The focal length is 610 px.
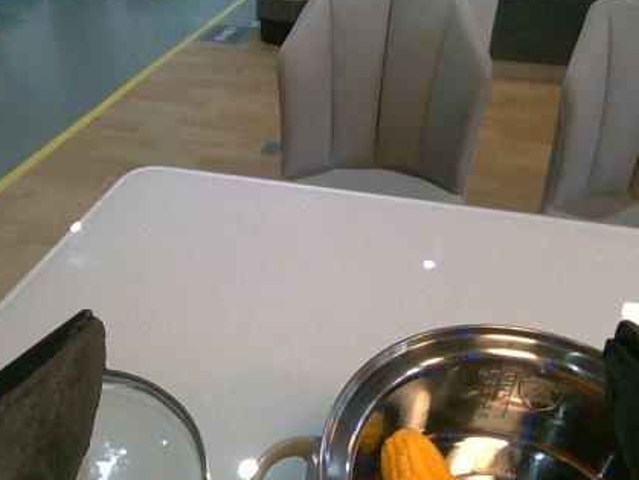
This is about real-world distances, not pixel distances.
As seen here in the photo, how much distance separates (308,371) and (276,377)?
0.101ft

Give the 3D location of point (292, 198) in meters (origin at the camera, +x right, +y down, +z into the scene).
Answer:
(-0.038, -0.057, 0.835)

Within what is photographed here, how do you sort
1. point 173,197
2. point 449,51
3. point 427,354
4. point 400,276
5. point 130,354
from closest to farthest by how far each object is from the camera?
point 427,354
point 130,354
point 400,276
point 173,197
point 449,51

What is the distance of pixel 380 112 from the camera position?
4.844 feet

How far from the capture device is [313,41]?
53.52 inches

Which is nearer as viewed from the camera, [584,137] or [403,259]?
[403,259]

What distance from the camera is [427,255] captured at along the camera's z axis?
2.417 ft

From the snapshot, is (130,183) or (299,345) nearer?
(299,345)

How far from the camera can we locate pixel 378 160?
153.6 centimetres

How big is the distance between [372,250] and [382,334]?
144 millimetres

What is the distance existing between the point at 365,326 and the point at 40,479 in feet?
1.83

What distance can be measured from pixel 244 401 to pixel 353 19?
1072mm

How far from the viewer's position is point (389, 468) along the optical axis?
0.37m

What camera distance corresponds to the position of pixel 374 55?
4.634ft

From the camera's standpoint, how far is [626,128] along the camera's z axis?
4.455 ft

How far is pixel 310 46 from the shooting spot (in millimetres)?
1357

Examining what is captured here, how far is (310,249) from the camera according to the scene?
73.9 centimetres

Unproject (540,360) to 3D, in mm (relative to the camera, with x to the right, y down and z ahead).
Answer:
(143, 77, 402)

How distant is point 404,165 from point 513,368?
113.1 centimetres

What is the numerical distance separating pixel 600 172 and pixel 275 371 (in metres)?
1.11

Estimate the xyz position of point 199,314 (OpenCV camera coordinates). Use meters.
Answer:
(-0.126, 0.078, 0.637)

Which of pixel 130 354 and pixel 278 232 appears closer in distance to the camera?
pixel 130 354

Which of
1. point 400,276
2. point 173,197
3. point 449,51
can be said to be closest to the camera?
point 400,276
